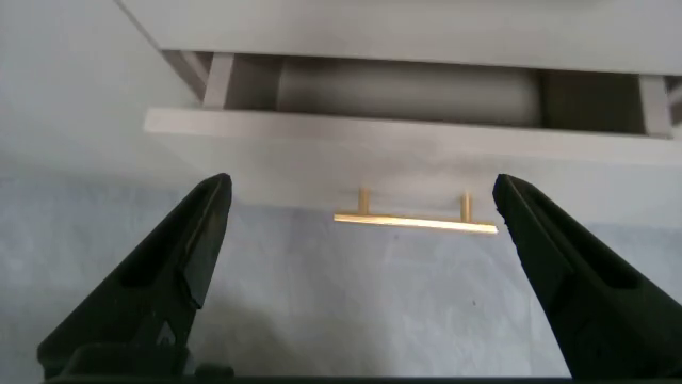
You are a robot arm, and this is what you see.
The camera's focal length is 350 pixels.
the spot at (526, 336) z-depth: 0.650 m
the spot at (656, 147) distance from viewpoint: 0.230 m
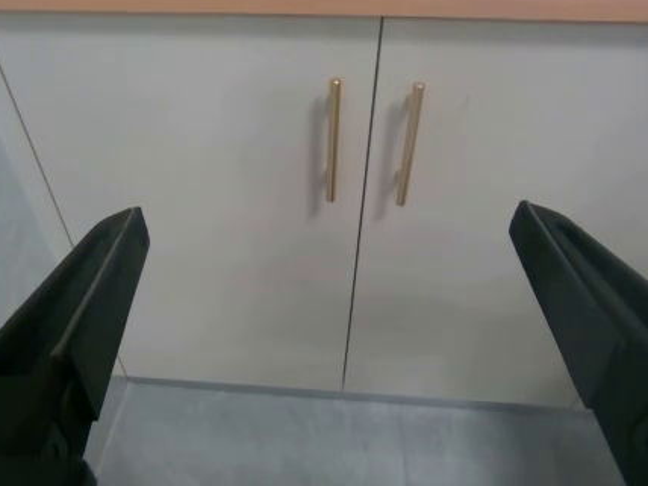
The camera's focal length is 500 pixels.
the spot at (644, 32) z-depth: 0.457 m
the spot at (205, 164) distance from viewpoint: 0.574 m
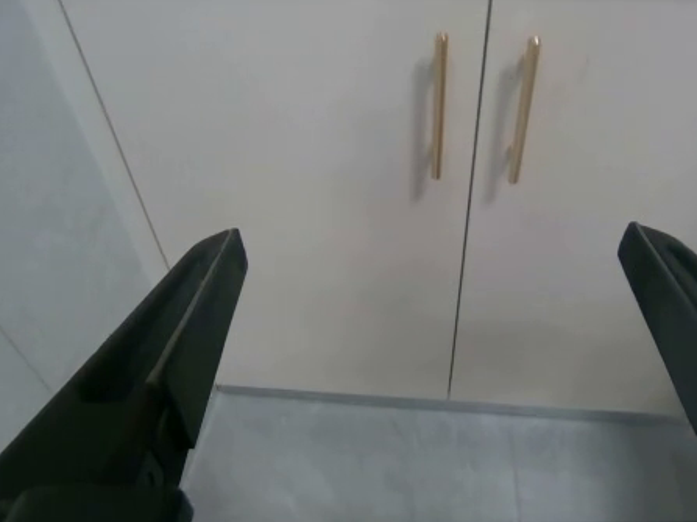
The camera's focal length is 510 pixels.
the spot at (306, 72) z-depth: 0.503 m
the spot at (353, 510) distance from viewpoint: 0.831 m
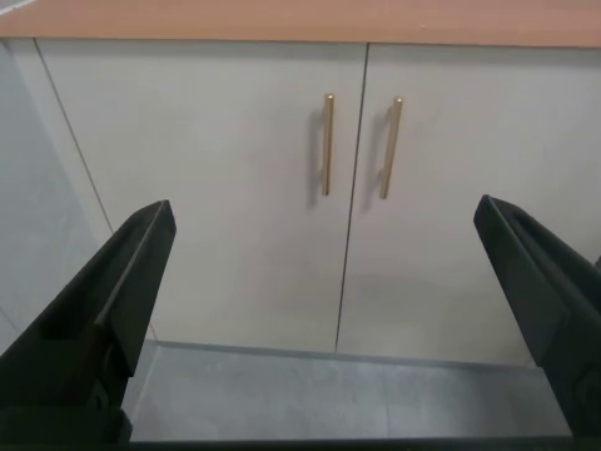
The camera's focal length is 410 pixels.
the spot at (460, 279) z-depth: 0.701 m
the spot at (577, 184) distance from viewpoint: 0.554 m
